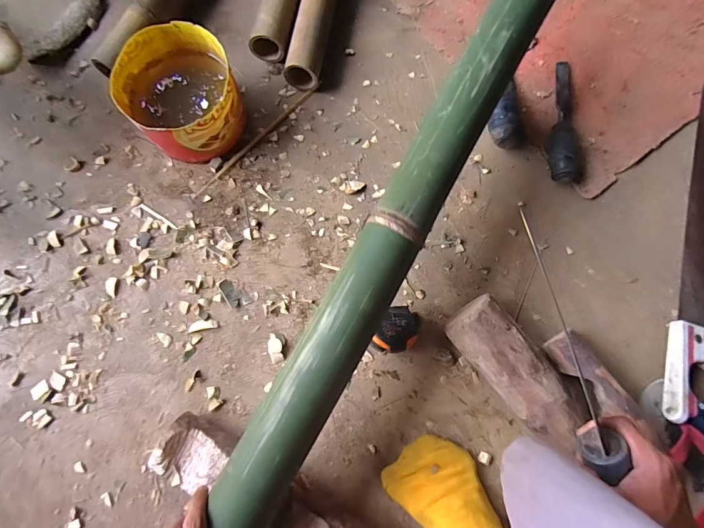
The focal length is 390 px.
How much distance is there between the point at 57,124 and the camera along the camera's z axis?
0.553 m

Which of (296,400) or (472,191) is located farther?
(472,191)

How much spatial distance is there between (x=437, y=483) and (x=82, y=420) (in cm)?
44.3

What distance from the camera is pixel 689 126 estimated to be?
0.562 m

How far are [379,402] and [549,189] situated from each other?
1.246 ft

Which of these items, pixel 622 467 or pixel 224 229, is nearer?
pixel 622 467

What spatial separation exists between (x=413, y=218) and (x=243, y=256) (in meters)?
0.254

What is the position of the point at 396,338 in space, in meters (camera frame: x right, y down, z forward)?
(0.055, 0.093, 0.484)

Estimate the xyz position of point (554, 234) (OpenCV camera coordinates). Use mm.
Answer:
(283, -41, 542)

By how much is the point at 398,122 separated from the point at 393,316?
11.41 inches

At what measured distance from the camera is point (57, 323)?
19.87 inches

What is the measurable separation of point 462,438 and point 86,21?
0.798 meters

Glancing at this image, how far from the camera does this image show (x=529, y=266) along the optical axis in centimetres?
53.6

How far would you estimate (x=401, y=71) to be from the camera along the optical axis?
1.956ft

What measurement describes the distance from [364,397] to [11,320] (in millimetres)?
465

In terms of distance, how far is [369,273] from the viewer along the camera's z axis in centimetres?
39.0

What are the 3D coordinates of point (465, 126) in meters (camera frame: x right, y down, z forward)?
(0.121, -0.147, 0.414)

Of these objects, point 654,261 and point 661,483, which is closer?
point 661,483

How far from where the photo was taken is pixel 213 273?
0.526 meters

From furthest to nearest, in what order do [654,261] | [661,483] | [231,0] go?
[231,0], [654,261], [661,483]

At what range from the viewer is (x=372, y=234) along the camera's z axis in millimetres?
403

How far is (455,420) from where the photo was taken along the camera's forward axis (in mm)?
494

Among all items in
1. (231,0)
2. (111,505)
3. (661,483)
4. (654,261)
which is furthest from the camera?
(231,0)
